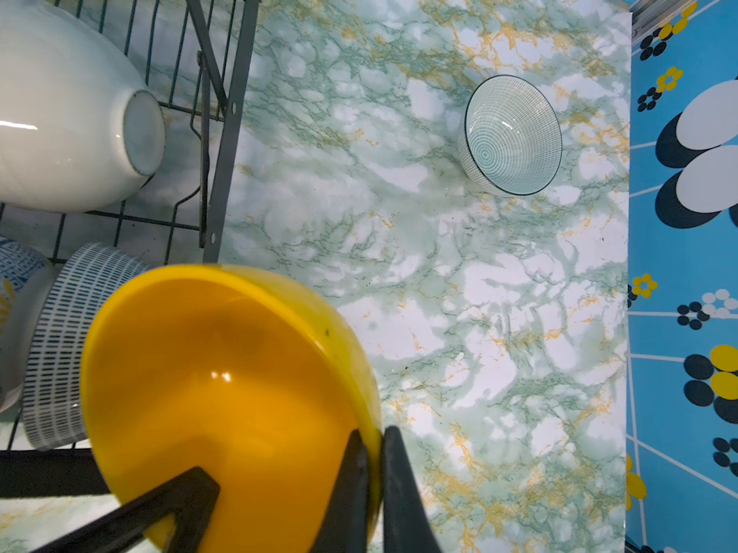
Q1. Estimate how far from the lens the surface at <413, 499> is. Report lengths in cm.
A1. 6.8 centimetres.

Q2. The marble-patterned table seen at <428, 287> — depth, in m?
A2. 0.338 metres.

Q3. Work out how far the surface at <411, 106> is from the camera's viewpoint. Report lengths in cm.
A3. 34.7 centimetres.

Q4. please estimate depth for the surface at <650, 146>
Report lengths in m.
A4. 0.463 metres.

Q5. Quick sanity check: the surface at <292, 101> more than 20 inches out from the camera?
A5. No.

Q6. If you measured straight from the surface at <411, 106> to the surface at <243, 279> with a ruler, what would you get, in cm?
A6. 32.4 centimetres.

